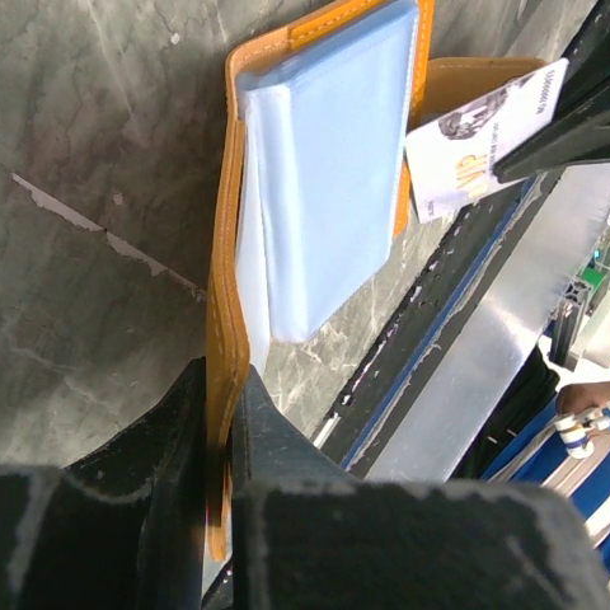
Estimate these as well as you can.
The camera is separated from the thin whitish credit card by 201 millimetres.
Relative to the gripper, the thin whitish credit card is on the right.
